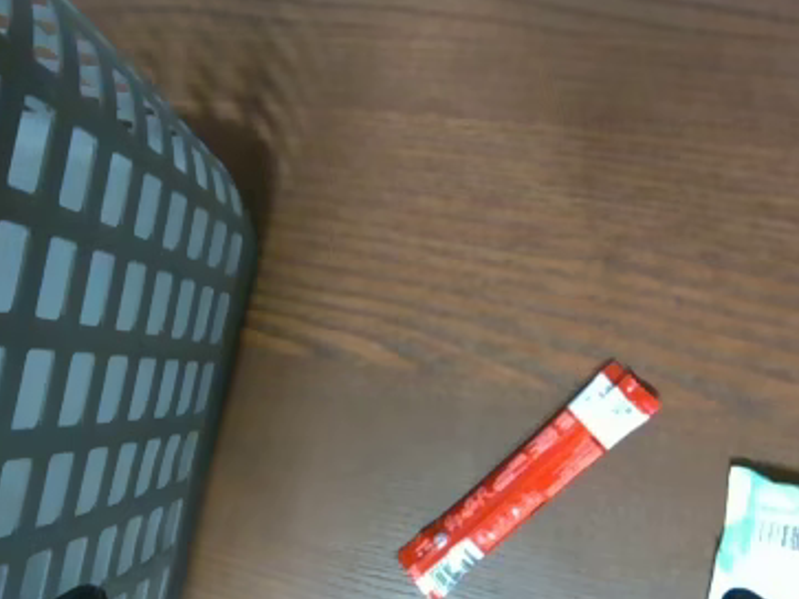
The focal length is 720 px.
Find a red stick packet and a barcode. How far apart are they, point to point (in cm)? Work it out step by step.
Red stick packet: pixel (610, 408), depth ~ 36.3 cm
Barcode: pixel (786, 536), depth ~ 33.4 cm
Offset in the image plane ~ 9.5 cm
Depth offset = 36.3 - 33.4 = 2.9 cm
Straight-line distance = sqrt(offset in the image plane**2 + depth offset**2) = sqrt(9.5**2 + 2.9**2) = 9.9 cm
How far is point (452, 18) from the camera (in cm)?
39.9
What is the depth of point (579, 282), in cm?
37.7
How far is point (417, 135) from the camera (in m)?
0.401
